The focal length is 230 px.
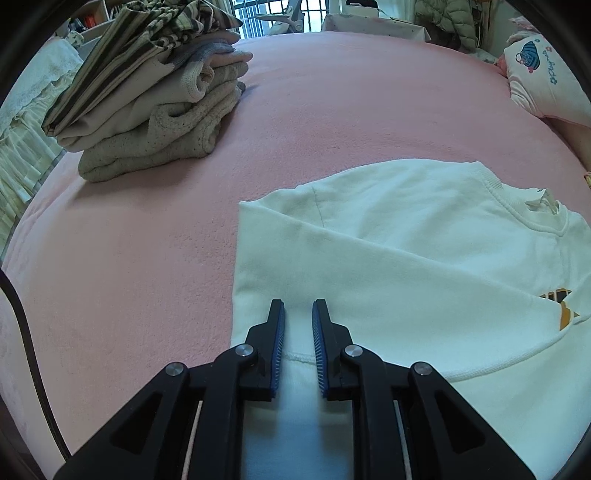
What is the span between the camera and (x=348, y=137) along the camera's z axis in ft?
0.621

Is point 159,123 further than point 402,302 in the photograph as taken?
Yes

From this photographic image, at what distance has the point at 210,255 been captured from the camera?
5.34 inches

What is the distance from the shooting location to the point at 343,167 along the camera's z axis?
0.167 m

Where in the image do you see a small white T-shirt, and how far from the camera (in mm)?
[425, 240], 120 mm

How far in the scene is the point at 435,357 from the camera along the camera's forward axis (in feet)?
0.287

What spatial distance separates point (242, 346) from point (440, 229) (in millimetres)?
131

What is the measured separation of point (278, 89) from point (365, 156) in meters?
0.205

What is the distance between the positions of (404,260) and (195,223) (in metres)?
0.138

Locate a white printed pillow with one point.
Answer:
(547, 74)

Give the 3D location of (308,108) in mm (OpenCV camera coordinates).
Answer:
(17, -167, 228)

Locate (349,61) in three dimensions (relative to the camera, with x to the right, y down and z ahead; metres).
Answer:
(0.118, -0.403, 0.347)

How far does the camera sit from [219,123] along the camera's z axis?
229 millimetres

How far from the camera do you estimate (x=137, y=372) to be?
0.316ft

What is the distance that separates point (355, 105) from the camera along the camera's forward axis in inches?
8.88

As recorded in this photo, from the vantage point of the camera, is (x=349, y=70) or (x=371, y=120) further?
(x=349, y=70)

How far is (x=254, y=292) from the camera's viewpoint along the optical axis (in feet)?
0.369

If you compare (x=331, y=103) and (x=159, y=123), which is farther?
(x=331, y=103)

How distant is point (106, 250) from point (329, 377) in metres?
0.197
